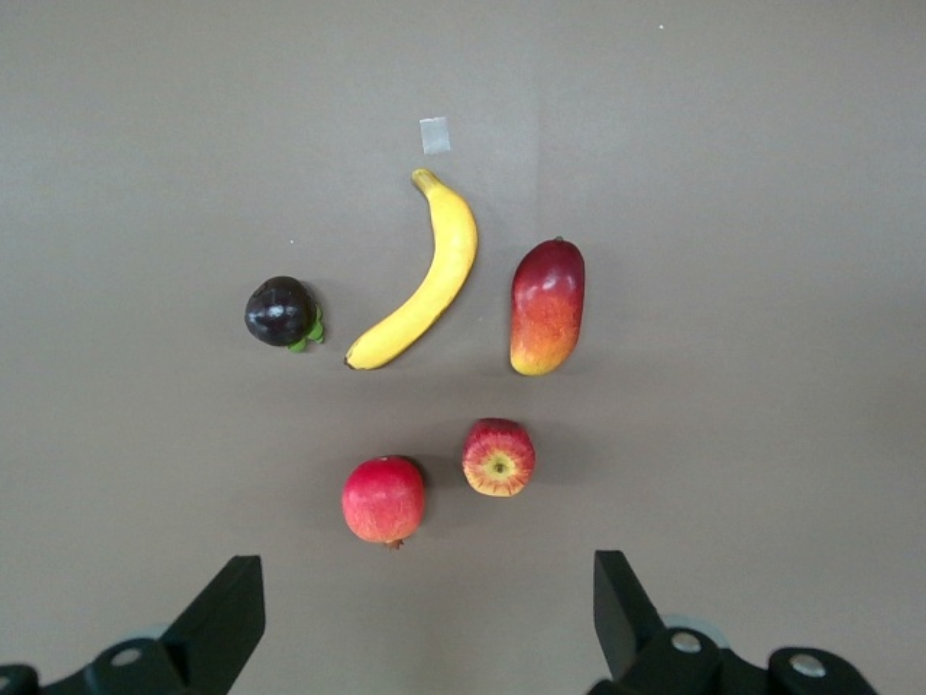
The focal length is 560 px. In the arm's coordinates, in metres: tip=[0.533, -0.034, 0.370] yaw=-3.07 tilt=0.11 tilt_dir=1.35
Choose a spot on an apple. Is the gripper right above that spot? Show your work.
Apple: at (499, 456)
Where the gripper would land: (469, 341)
Gap right in the image ≈ 0.026 m
Gap up in the image ≈ -0.092 m
Image right, in the arm's axes = (cos(yaw), sin(yaw)) = (cos(-3.07), sin(-3.07)) = (-0.997, -0.072)
Image up, in the arm's axes = (-sin(yaw), cos(yaw)) = (0.072, -0.997)
Move = gap right × image right + gap up × image up = 0.026 × (-0.997, -0.072) + (-0.092) × (0.072, -0.997) = (-0.033, 0.090) m
Goal = tip + move = (0.533, -0.034) + (-0.033, 0.090) = (0.500, 0.056) m
Distance to move = √((-0.033)² + 0.090²) = 0.096 m
Lined up (within 0.02 m)? 0.096 ≥ 0.02, so no
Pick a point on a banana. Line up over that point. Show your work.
Banana: at (407, 325)
Where the gripper would land: (469, 341)
Gap right in the image ≈ -0.054 m
Gap up in the image ≈ 0.022 m
Image right, in the arm's axes = (cos(yaw), sin(yaw)) = (cos(-3.07), sin(-3.07)) = (-0.997, -0.072)
Image up, in the arm's axes = (-sin(yaw), cos(yaw)) = (0.072, -0.997)
Move = gap right × image right + gap up × image up = -0.054 × (-0.997, -0.072) + 0.022 × (0.072, -0.997) = (0.055, -0.018) m
Goal = tip + move = (0.533, -0.034) + (0.055, -0.018) = (0.588, -0.052) m
Distance to move = √(0.055² + (-0.018)²) = 0.058 m
Lined up to begin with (within 0.02 m)? 0.058 ≥ 0.02, so no
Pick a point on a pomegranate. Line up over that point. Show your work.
Pomegranate: at (384, 491)
Where the gripper would land: (469, 341)
Gap right in the image ≈ -0.077 m
Gap up in the image ≈ -0.125 m
Image right, in the arm's axes = (cos(yaw), sin(yaw)) = (cos(-3.07), sin(-3.07)) = (-0.997, -0.072)
Image up, in the arm's axes = (-sin(yaw), cos(yaw)) = (0.072, -0.997)
Move = gap right × image right + gap up × image up = -0.077 × (-0.997, -0.072) + (-0.125) × (0.072, -0.997) = (0.068, 0.130) m
Goal = tip + move = (0.533, -0.034) + (0.068, 0.130) = (0.601, 0.096) m
Distance to move = √(0.068² + 0.130²) = 0.147 m
Lined up to begin with (within 0.02 m)? 0.147 ≥ 0.02, so no
